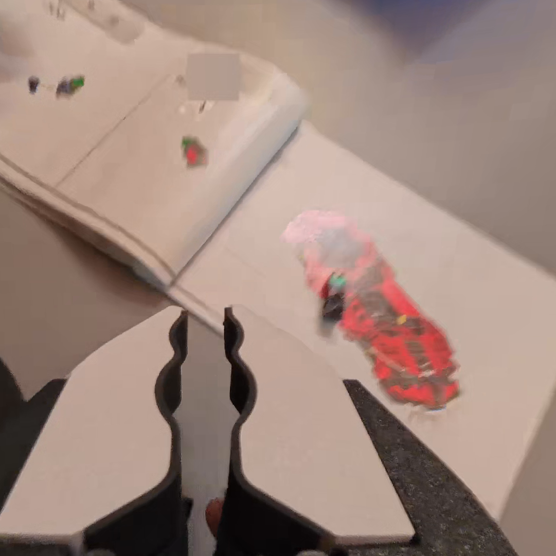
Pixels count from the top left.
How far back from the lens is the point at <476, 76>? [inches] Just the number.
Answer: 11.7
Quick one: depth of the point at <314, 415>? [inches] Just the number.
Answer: 3.3
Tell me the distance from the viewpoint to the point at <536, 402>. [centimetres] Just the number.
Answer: 21.2
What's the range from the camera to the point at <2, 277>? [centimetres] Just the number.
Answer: 17.9
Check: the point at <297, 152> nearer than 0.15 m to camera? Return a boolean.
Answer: false
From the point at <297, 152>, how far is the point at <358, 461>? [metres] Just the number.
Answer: 0.198
